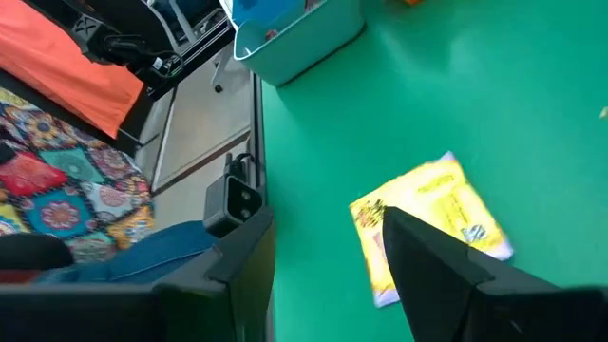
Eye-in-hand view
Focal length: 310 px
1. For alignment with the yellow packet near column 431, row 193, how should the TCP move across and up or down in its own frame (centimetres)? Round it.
7 to the right and 3 down
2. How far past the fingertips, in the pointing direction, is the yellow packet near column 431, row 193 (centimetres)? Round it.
8
